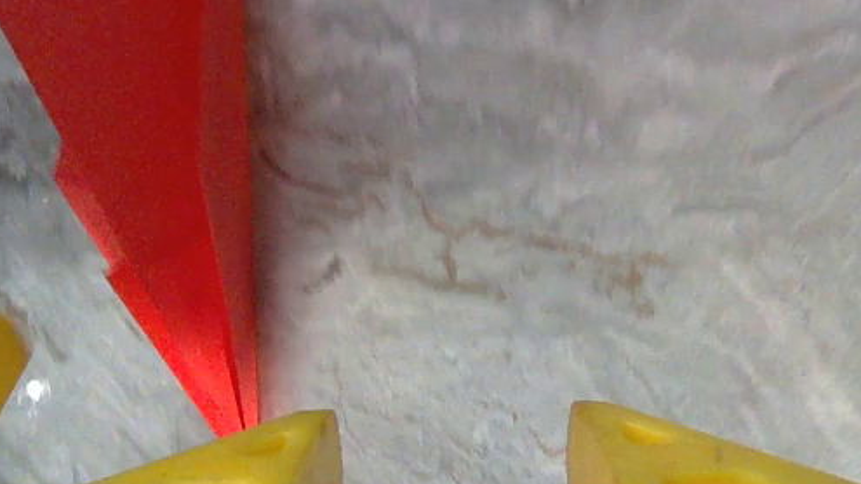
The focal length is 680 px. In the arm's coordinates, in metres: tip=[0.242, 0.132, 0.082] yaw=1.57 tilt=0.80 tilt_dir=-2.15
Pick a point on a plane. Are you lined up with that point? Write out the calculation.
Plane: pixel (150, 147)
Where the gripper would land if it went straight down: (662, 333)
Error right in the image ≈ -0.155 m
Error up in the image ≈ 0.043 m
Image right, in the arm's axes = (cos(yaw), sin(yaw)) = (cos(1.57), sin(1.57)) = (0.001, 1.000)
Image up, in the arm's axes = (-sin(yaw), cos(yaw)) = (-1.000, 0.001)
Move = error right × image right + error up × image up = -0.155 × (0.001, 1.000) + 0.043 × (-1.000, 0.001) = (-0.043, -0.155) m
Target = tip + move = (0.242, 0.132) + (-0.043, -0.155) = (0.199, -0.023) m
Length of the move = √((-0.043)² + (-0.155)²) = 0.161 m
Lined up (within 0.02 m)? 0.161 ≥ 0.02, so no
